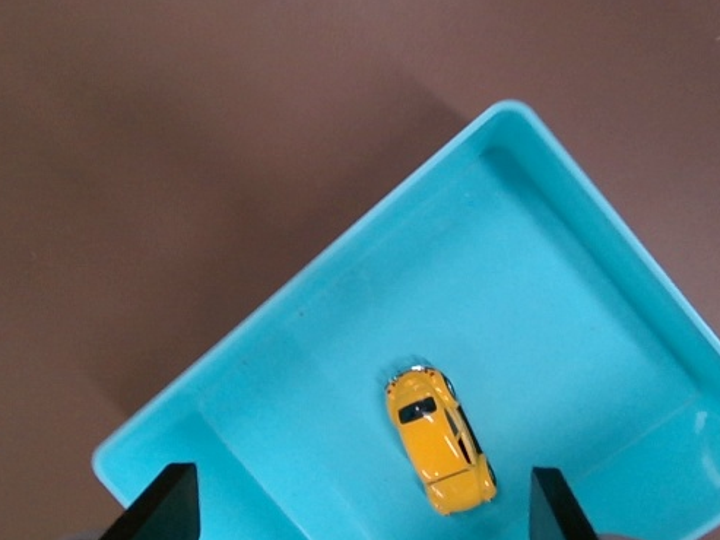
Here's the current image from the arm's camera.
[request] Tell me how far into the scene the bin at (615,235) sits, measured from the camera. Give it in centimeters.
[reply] around 29.3 centimeters
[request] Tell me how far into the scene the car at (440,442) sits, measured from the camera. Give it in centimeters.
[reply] around 37.0 centimeters
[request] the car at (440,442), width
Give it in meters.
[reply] around 0.045 meters
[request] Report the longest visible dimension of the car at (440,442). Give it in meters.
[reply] around 0.103 meters
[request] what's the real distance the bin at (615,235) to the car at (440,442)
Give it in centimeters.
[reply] around 17.5 centimeters
